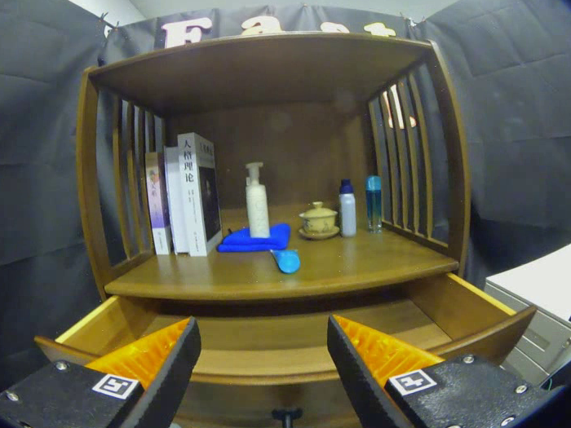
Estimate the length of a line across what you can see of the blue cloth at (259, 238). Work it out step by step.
Physical size ≈ 13.6 cm
Edge pixels: (221, 242), (289, 235)
Size in pixels = √((289 - 221)² + (242 - 235)²) = 68 px
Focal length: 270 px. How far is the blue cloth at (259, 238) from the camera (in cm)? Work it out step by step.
Depth = focal length · physical size / size in pixels = 270 · 13.6 / 68 = 54.0 cm
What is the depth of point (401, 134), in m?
0.464
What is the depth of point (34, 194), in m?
0.691
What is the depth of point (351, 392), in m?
0.081
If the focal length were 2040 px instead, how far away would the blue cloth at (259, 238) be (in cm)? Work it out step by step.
Depth = focal length · physical size / size in pixels = 2040 · 13.6 / 68 = 408.0 cm
